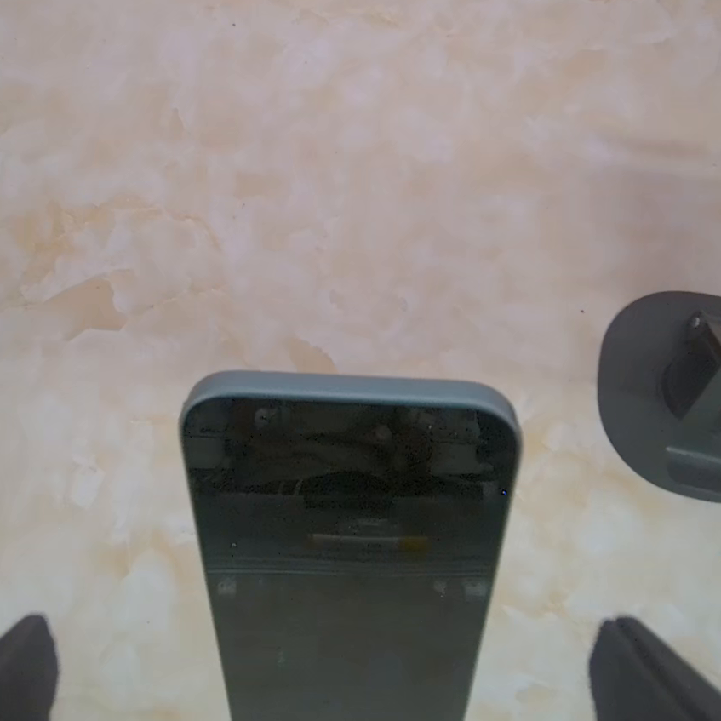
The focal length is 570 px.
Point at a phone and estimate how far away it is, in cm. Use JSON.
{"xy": [352, 478], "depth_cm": 12.2}
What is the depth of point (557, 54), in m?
0.296
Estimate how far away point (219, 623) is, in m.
0.153
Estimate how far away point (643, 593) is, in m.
0.221
